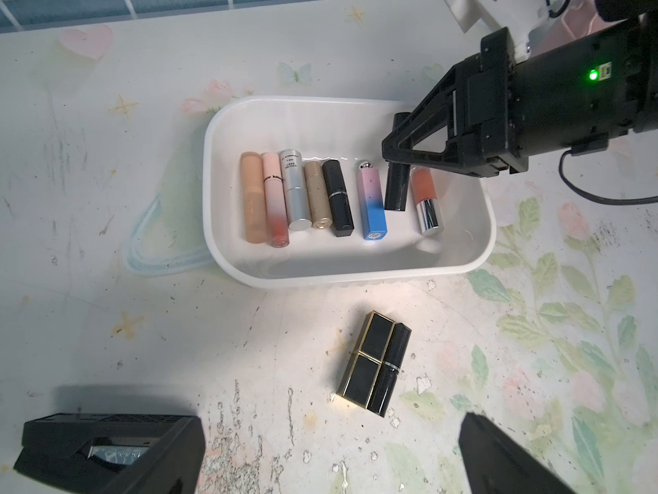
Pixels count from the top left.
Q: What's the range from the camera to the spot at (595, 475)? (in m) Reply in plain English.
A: From the viewpoint of this photo, the spot at (595, 475) is 0.248 m away.
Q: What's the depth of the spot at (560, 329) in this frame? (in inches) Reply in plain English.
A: Along the camera's viewing axis, the spot at (560, 329) is 11.6 in out.
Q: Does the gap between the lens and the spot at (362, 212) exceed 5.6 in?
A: yes
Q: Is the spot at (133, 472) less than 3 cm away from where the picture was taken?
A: no
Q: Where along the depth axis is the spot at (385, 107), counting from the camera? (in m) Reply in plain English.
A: In this image, the depth of the spot at (385, 107) is roughly 0.276 m.
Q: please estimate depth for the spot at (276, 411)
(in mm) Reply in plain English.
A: The camera sees the spot at (276, 411) at a depth of 226 mm.
